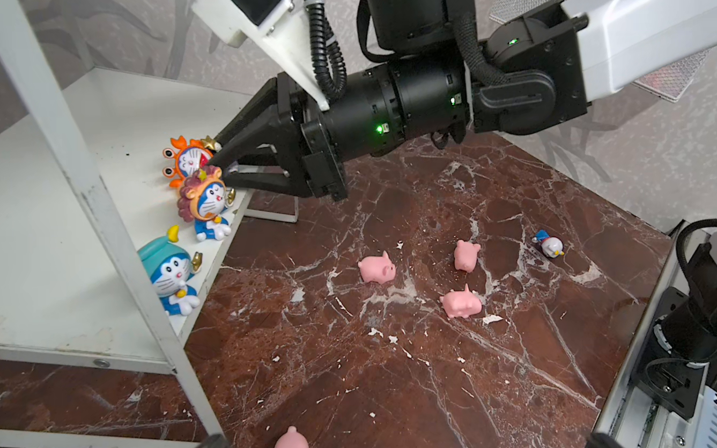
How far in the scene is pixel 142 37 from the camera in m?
0.597

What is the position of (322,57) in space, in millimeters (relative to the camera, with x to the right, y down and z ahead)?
(-20, -94, 231)

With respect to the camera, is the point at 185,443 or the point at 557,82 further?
the point at 185,443

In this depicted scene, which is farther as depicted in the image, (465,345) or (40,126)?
(465,345)

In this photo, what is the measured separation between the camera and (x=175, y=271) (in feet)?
0.695

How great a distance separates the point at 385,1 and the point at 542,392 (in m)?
0.389

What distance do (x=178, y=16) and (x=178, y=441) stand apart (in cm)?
56.1

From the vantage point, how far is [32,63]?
115mm

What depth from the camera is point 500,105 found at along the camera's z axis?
237 millimetres

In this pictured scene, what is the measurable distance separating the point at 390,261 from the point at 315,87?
0.952 feet

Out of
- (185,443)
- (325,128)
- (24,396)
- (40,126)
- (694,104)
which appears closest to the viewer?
(40,126)

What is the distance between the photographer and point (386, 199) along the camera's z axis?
58.4 cm

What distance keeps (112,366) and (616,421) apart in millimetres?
464

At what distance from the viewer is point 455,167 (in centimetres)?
66.7

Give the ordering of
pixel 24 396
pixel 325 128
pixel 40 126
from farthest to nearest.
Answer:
1. pixel 24 396
2. pixel 325 128
3. pixel 40 126

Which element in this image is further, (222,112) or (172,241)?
(222,112)

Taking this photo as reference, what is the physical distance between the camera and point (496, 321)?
1.433 ft

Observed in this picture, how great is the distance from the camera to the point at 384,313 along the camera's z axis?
1.429 feet

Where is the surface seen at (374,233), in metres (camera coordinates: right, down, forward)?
(0.026, 0.014, 0.528)

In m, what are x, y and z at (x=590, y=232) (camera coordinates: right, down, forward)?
(0.401, 0.014, 0.573)

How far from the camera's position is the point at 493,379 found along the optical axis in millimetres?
384

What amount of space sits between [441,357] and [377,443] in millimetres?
113

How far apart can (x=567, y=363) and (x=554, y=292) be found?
104 millimetres
